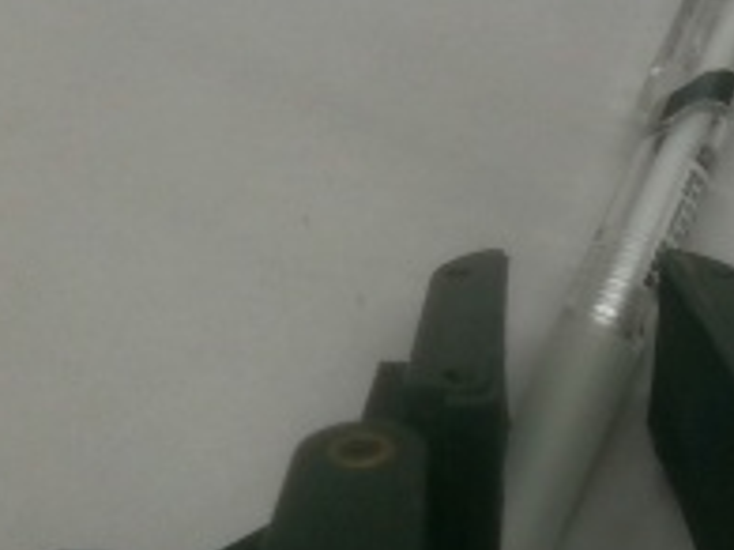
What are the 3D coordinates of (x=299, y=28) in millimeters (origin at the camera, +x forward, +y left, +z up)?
(138, 11, 41)

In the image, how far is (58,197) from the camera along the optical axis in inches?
5.27

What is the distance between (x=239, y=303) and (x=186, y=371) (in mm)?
12

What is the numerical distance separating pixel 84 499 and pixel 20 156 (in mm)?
55

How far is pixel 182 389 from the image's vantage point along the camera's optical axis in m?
0.119

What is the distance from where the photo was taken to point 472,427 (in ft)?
0.224

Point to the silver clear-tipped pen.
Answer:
[671,129]

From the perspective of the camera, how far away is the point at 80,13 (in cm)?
14.6

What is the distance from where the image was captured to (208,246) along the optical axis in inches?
4.98

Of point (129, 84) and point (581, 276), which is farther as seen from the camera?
point (129, 84)

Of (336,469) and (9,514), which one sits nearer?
(336,469)

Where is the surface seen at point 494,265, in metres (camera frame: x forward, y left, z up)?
(0.095, -0.015, 0.001)

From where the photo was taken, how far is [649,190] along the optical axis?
11.1cm

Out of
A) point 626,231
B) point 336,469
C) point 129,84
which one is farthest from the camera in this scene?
point 129,84

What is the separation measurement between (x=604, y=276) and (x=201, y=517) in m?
0.062

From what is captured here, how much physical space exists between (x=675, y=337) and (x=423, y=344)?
0.086 ft

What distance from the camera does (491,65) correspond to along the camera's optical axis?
0.425ft

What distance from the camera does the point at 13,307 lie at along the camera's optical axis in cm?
12.8
